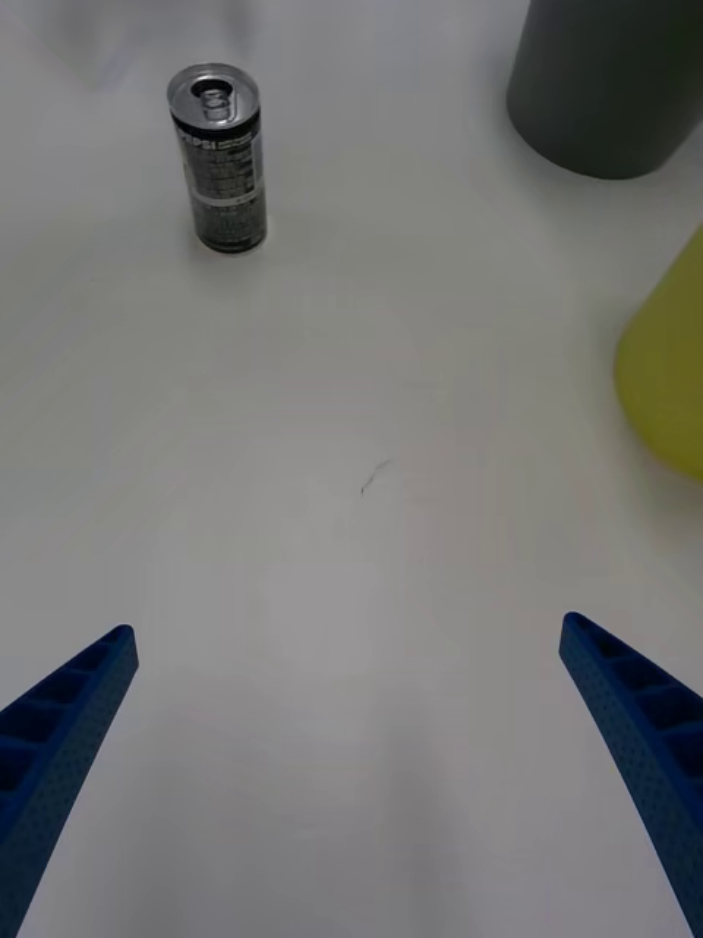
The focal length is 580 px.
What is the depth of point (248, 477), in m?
0.34
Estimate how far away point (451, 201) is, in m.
0.45
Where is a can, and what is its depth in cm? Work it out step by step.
Pixel: (220, 159)
Edges: (182, 160), (263, 155)
Apparent span = √((263 − 182)² + (160 − 155)²) = 81 px
Physical span ≈ 4.7 cm
Distance = focal length × physical span ÷ apparent span = 580 × 4.7 ÷ 81 = 33.7 cm
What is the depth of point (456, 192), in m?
0.46
